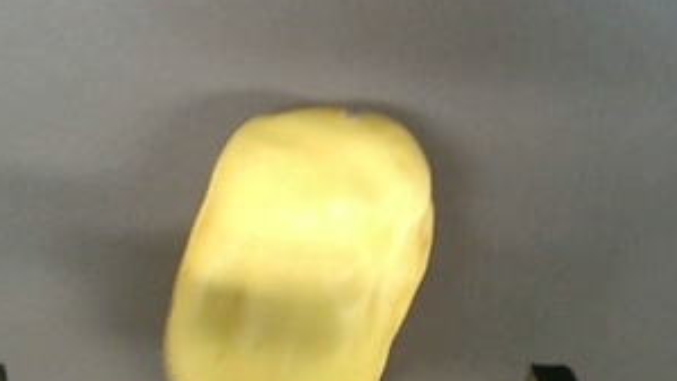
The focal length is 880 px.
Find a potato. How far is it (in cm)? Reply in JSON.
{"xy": [300, 280], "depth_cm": 19.4}
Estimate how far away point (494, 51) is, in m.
0.229
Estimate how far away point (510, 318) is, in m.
0.243
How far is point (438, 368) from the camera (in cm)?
24.5
